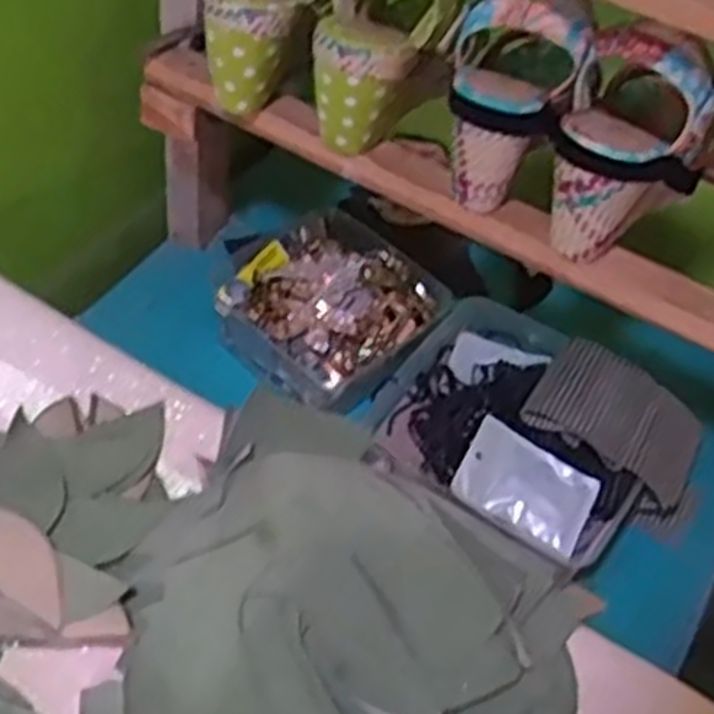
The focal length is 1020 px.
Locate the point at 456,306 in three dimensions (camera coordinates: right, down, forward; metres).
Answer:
(0.085, -0.043, 0.876)

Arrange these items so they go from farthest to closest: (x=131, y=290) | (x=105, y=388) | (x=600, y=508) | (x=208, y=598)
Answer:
(x=131, y=290)
(x=600, y=508)
(x=105, y=388)
(x=208, y=598)

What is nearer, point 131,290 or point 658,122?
point 658,122

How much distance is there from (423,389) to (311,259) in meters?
0.147

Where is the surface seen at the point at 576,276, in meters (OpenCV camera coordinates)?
(0.141, -0.052, 0.656)

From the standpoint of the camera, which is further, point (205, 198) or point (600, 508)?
point (205, 198)

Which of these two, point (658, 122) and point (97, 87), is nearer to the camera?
point (658, 122)

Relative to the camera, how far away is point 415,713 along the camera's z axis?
1.780 feet

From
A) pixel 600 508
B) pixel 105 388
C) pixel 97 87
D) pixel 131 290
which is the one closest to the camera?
pixel 105 388

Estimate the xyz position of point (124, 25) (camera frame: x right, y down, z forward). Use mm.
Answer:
(-189, -269, 808)

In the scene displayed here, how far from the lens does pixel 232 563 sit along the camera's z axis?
550mm

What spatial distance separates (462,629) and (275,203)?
554 mm

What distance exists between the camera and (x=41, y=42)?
0.788 metres

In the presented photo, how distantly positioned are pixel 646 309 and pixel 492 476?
175 mm

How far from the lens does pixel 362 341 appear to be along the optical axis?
0.834 m

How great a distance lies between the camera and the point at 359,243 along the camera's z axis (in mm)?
905

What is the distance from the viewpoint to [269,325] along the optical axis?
32.34 inches

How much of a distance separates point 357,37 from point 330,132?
75 mm

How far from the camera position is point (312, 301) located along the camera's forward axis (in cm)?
84.2

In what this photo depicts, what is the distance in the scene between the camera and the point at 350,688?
53.9cm

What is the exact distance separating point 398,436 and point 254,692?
291 millimetres

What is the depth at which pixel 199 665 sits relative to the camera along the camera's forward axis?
0.541m

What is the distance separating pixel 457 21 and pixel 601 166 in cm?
14.4
